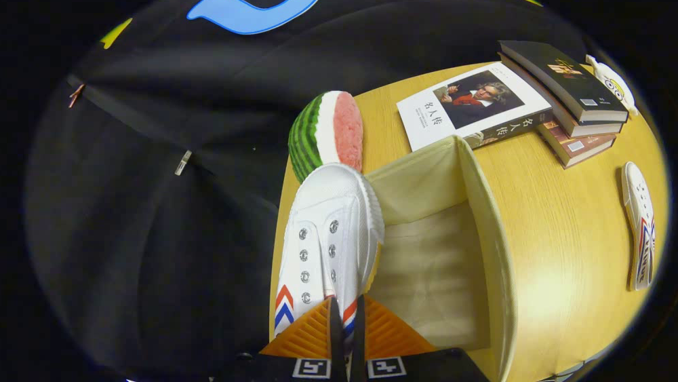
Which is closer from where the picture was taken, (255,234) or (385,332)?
(385,332)

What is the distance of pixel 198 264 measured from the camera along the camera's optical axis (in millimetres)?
702

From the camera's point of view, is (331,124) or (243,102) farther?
(243,102)

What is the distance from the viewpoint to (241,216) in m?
0.985

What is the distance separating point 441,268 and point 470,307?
83 mm

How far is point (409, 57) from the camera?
20.92 inches

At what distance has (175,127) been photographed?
27.90 inches

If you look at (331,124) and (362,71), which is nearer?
(331,124)

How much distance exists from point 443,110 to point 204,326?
3.446ft

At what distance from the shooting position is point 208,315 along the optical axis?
619 millimetres

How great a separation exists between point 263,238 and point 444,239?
36.88 inches

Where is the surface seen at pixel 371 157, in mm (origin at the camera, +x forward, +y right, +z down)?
(481, 70, -86)

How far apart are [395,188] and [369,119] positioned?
36.9 cm

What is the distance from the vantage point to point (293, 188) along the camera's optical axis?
0.620 m

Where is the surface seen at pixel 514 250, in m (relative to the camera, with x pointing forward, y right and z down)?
(0.234, 0.250, 0.091)

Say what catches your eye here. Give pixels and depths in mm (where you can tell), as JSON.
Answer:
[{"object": "watermelon-slice toy", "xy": [325, 131], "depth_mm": 399}, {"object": "white canvas shoe", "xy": [329, 237], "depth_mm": 142}, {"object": "portrait cover", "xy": [472, 104], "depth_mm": 312}, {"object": "wooden table", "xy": [561, 231]}, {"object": "open cream fabric storage box", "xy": [485, 243]}]

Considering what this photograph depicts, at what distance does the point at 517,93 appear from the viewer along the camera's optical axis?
0.248 metres

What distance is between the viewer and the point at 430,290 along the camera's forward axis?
277mm
